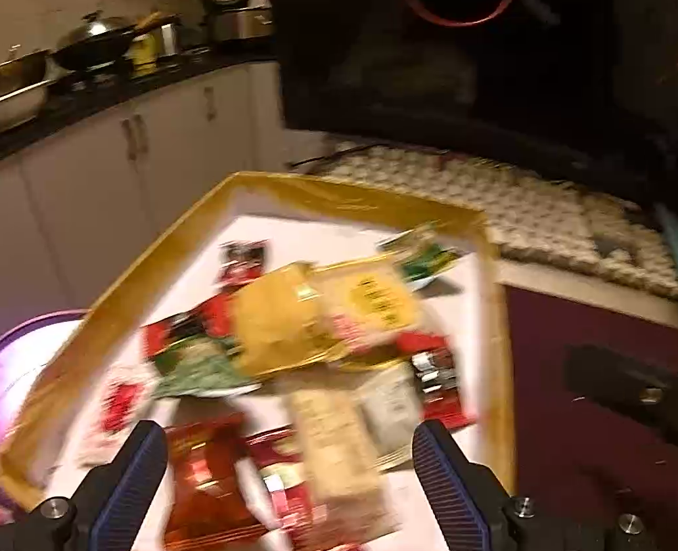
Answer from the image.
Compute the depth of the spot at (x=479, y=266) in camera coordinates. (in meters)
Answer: Close to 0.313 m.
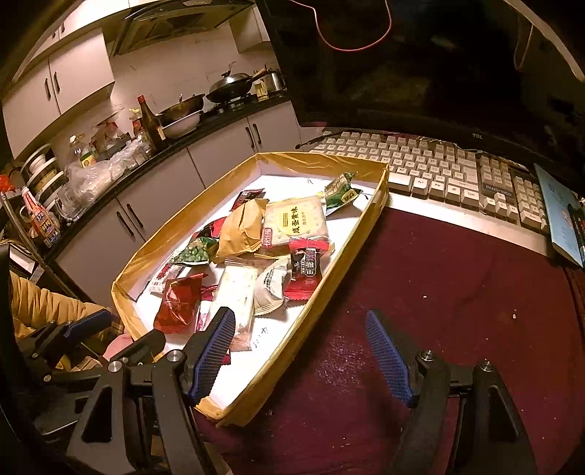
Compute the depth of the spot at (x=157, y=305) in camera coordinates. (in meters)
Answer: Close to 0.222 m.
